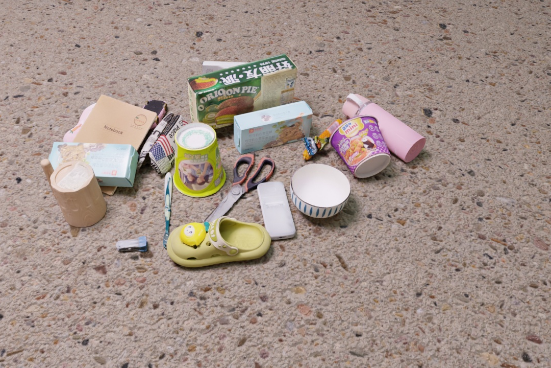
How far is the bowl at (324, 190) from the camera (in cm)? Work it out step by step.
Opposite edges: (290, 189), (350, 189)
Real span across the line of sight ~ 11.9 cm
Apparent span = 350 - 290 = 60 px
Focal length ~ 470 px
Depth = focal length * real span / apparent span = 470 * 11.9 / 60 = 93.2 cm
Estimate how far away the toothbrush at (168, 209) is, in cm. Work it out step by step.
Opposite edges: (168, 172), (166, 246)
Real span across the line of sight ~ 14.7 cm
Apparent span = sqrt((168 - 166)**2 + (246 - 172)**2) = 74 px
Depth = focal length * real span / apparent span = 470 * 14.7 / 74 = 93.4 cm
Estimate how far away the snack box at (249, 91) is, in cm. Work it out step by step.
Opposite edges: (188, 98), (295, 86)
Real span across the line of sight ~ 23.8 cm
Apparent span = sqrt((295 - 188)**2 + (98 - 86)**2) = 108 px
Depth = focal length * real span / apparent span = 470 * 23.8 / 108 = 103.6 cm
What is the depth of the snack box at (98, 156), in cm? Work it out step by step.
Opposite edges: (47, 158), (137, 162)
Real span across the line of sight ~ 18.2 cm
Apparent span = sqrt((137 - 47)**2 + (162 - 158)**2) = 90 px
Depth = focal length * real span / apparent span = 470 * 18.2 / 90 = 95.0 cm
